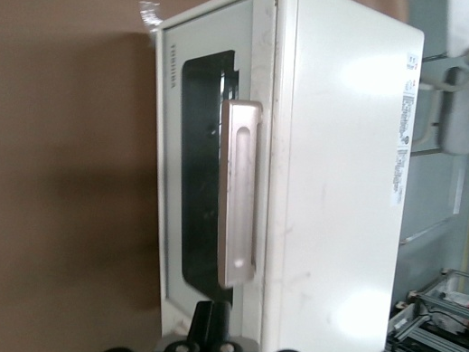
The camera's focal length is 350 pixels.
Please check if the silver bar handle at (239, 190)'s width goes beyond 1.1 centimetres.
Yes
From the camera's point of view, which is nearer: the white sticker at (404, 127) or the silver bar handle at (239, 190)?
The silver bar handle
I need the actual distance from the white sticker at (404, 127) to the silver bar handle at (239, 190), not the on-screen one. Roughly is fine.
About 21 centimetres
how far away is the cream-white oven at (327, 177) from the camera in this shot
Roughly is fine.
About 28 centimetres
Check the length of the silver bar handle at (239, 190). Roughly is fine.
About 13 centimetres
